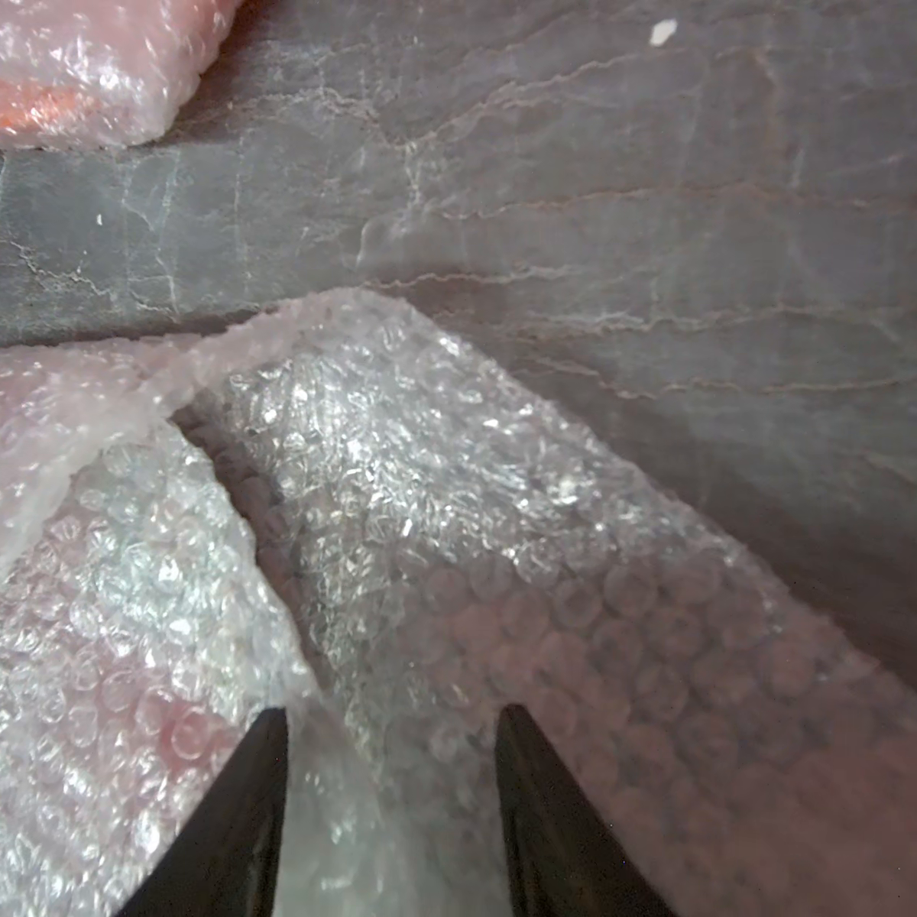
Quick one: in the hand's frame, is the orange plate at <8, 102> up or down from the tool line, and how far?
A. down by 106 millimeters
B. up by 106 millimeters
B
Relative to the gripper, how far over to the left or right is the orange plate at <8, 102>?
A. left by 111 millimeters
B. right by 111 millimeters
A
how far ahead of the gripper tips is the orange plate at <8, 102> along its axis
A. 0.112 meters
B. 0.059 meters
A
